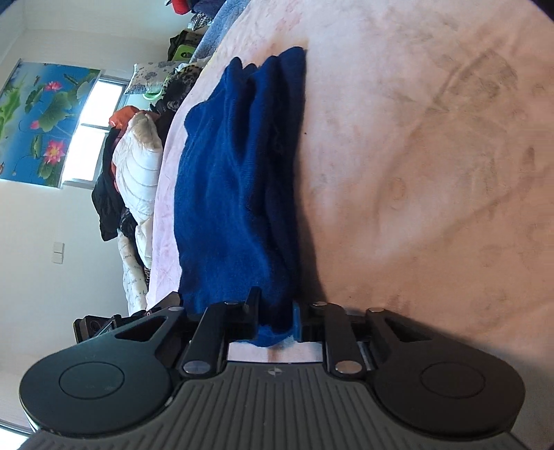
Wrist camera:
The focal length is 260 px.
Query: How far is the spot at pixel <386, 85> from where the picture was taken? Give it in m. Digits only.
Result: 0.109
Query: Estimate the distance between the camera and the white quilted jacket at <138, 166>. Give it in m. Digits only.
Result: 0.662
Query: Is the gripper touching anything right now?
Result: Yes, its fingers are at the end of a piece of blue cloth.
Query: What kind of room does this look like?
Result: A bedroom, with a bed
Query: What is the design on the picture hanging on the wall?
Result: It shows pink flowers and green leaves on a blue-green background.
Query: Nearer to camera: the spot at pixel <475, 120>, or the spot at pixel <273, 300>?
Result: spot at pixel <475, 120>
